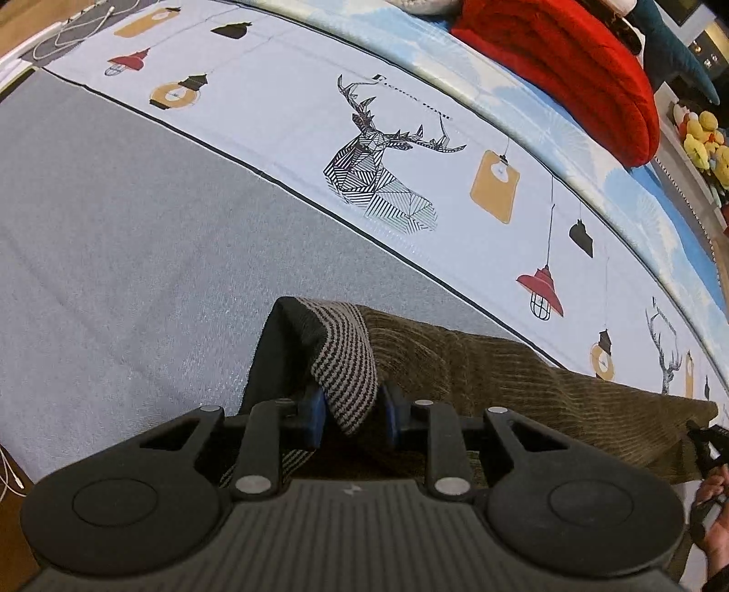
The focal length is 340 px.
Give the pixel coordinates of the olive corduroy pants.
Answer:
(524, 378)

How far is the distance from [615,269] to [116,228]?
657 millimetres

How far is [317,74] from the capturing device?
0.369 meters

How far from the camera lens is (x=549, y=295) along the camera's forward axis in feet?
1.153

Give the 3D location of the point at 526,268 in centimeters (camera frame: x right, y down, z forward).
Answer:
(19.6, -4.1, 35.3)

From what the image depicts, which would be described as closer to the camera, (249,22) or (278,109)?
(278,109)

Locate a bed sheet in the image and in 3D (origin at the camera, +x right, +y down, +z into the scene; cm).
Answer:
(114,237), at (-20.2, -5.7, 23.0)

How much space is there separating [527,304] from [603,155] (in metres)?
0.540

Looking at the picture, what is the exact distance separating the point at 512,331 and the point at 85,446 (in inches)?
15.34

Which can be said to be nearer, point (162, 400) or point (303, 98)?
point (162, 400)

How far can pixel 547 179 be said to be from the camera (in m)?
0.442

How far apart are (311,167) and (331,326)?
0.223m

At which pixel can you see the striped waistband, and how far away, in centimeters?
[346,364], 13.9 centimeters

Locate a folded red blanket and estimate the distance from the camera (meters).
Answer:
(570, 68), 0.477 meters

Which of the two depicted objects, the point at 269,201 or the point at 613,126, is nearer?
the point at 269,201

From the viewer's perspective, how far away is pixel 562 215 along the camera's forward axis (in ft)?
1.384

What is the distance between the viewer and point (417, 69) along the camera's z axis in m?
0.432

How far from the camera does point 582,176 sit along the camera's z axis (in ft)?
1.591

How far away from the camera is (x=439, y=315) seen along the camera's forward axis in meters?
0.295

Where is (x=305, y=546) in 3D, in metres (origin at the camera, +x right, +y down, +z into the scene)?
(-0.008, 0.039, 0.045)

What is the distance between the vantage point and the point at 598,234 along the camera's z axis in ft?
1.458
